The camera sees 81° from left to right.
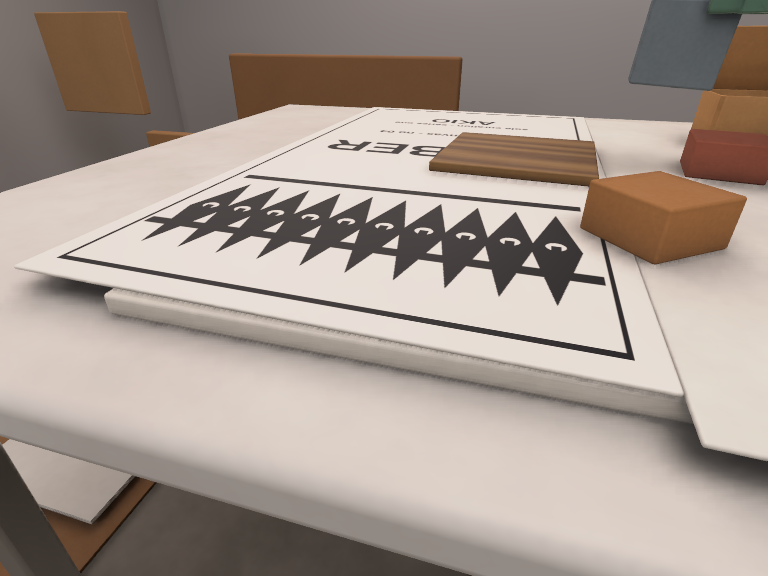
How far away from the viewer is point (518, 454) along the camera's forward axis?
9.51 inches

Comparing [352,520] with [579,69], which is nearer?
[352,520]

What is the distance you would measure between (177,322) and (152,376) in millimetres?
54

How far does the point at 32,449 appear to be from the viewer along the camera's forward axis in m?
1.117

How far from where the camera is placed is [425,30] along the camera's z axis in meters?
2.547

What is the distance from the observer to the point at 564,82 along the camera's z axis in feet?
8.128

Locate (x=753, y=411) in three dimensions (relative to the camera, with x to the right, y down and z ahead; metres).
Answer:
(0.194, 0.065, 0.236)

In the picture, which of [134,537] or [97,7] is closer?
[134,537]

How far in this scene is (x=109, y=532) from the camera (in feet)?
3.142

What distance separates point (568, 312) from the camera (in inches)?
12.54

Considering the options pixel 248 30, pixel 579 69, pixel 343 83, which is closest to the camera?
pixel 343 83

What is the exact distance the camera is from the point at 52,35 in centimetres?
197.0

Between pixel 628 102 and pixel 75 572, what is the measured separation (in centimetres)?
289.4

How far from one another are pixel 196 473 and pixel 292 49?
9.978 ft

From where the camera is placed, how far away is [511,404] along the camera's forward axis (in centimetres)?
27.4

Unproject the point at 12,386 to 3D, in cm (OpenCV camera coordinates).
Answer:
(-23.8, 6.3, 28.9)

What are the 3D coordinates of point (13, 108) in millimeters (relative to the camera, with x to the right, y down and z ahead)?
(-1789, -867, 2175)

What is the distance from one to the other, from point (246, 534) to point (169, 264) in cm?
80.6

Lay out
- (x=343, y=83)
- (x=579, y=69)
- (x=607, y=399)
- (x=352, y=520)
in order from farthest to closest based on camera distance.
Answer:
(x=579, y=69) > (x=343, y=83) > (x=607, y=399) > (x=352, y=520)

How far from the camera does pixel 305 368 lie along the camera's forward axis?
0.994ft

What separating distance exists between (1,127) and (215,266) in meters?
2.536

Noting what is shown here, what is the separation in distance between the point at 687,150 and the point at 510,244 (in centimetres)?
40.3
